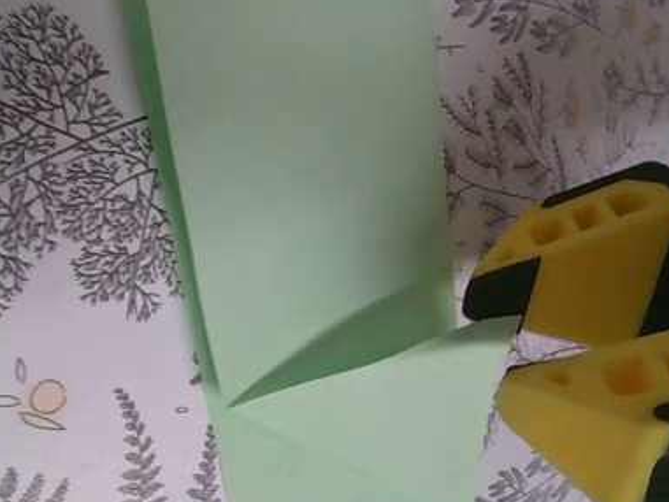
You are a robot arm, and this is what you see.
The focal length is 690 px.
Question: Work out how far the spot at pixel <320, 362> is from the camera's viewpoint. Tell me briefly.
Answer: The spot at pixel <320, 362> sits 19.4 cm from the camera.

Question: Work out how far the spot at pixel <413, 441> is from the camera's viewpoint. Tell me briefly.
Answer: The spot at pixel <413, 441> sits 22.3 cm from the camera.

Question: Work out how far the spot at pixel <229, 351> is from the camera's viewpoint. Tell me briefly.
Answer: The spot at pixel <229, 351> sits 17.0 cm from the camera.

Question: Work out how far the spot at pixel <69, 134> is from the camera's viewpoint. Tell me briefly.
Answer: The spot at pixel <69, 134> sits 13.6 cm from the camera.

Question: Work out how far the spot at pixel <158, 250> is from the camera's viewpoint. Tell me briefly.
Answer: The spot at pixel <158, 250> sits 15.4 cm from the camera.

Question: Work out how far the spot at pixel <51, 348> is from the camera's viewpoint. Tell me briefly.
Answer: The spot at pixel <51, 348> sits 13.8 cm from the camera.

